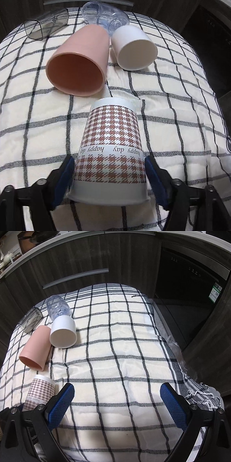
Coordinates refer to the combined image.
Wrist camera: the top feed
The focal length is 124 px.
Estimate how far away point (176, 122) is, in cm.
18.1
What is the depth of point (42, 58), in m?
0.182
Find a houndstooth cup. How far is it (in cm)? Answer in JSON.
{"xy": [112, 150], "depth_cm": 8.9}
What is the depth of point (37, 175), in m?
0.127
